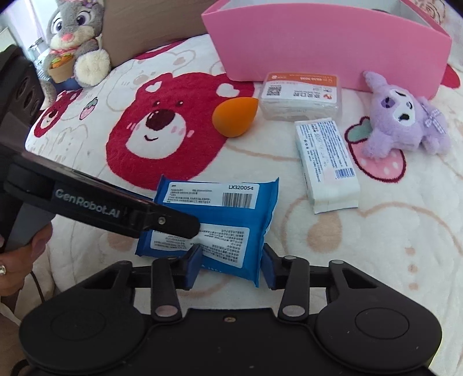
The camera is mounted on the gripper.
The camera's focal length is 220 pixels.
The real-world distance between the blue wipes pack seen at x=220, y=202 and the orange label seen at x=300, y=95 is approximately 5in.
The estimated depth of the open pink box from the camera is 6in.
The breadth of the orange sponge egg is about 2in.
Of the purple plush and the orange label, the one sitting further away is the orange label.
